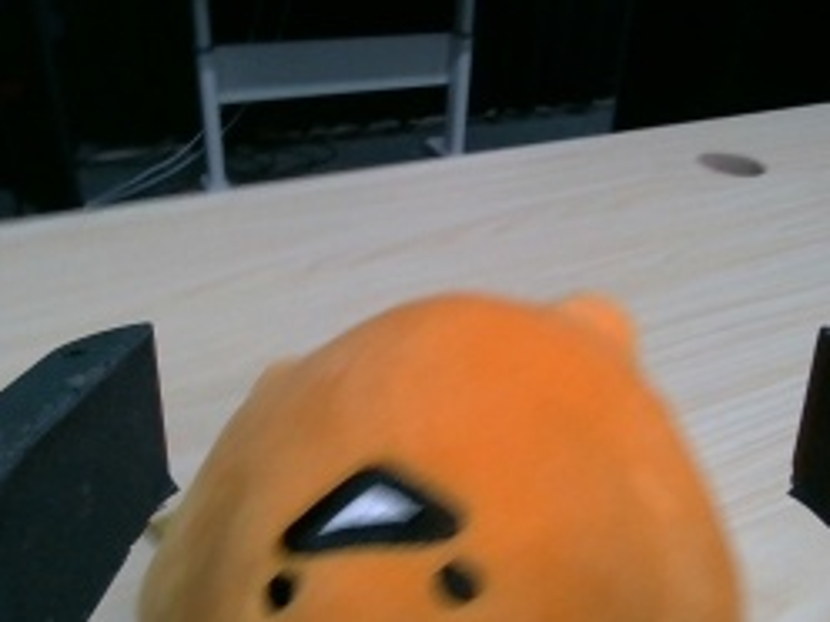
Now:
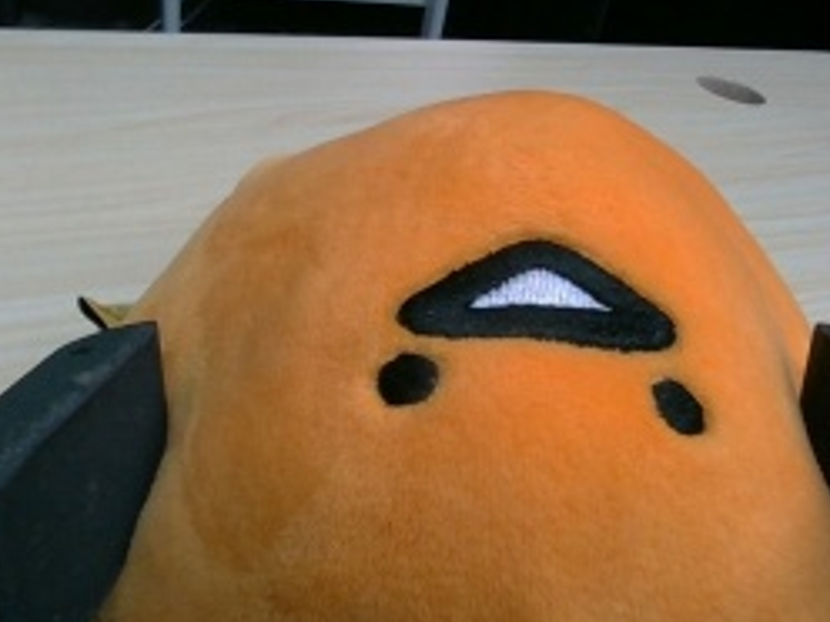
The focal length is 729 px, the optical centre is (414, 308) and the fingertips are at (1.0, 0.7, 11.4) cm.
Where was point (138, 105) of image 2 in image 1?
[194, 269]
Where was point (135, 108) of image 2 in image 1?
[191, 273]
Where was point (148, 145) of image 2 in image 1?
[206, 308]
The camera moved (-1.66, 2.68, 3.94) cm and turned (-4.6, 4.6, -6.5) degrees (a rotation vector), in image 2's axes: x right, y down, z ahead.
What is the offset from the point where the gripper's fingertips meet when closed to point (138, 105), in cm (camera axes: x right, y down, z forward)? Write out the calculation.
Same point in image 1: (194, 269)
Lens distortion: small
Without the rotation = (194, 269) rotated by (4.6, -4.6, 6.5) degrees = (136, 179)
Parallax in y = 179 − 105 = 74 px
Pixels from centre = 179 − 308 = -129 px
Depth = (focal length × move down − pixels from centre × move ahead) ÷ parallax = (729 × 2.68 − (-129) × 3.94) ÷ 74 = (1953.72 − (-508.26)) ÷ 74 = 2461.98 ÷ 74 = 33.3 cm
Right of the camera = (x − centre x) × depth ÷ focal length = (138 − 414) × 33.3 ÷ 729 = -12.6 cm
Down from the camera = (y − centre y) × depth ÷ focal length = (105 − 308) × 33.3 ÷ 729 = -9.3 cm
From the fingertips = (right, down, depth) − fingertips = (-12.6, -9.3, 33.3) − (1.0, 0.7, 11.4) = (-13.6, -10.0, 21.9) cm
Would the fingertips close on that exact spot? no
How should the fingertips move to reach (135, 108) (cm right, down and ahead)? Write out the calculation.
Same point in image 1: (191, 273)
Lens distortion: small
Without the rotation = (191, 273) rotated by (4.6, -4.6, 6.5) degrees = (132, 183)
Parallax in y = 183 − 108 = 75 px
Pixels from centre = 183 − 308 = -125 px
Depth = (focal length × move down − pixels from centre × move ahead) ÷ parallax = (729 × 2.68 − (-125) × 3.94) ÷ 75 = (1953.72 − (-492.5)) ÷ 75 = 2446.22 ÷ 75 = 32.6 cm
Right of the camera = (x − centre x) × depth ÷ focal length = (135 − 414) × 32.6 ÷ 729 = -12.5 cm
Down from the camera = (y − centre y) × depth ÷ focal length = (108 − 308) × 32.6 ÷ 729 = -8.9 cm
From the fingertips = (right, down, depth) − fingertips = (-12.5, -8.9, 32.6) − (1.0, 0.7, 11.4) = (-13.5, -9.6, 21.2) cm
Would the fingertips close on that exact spot? no
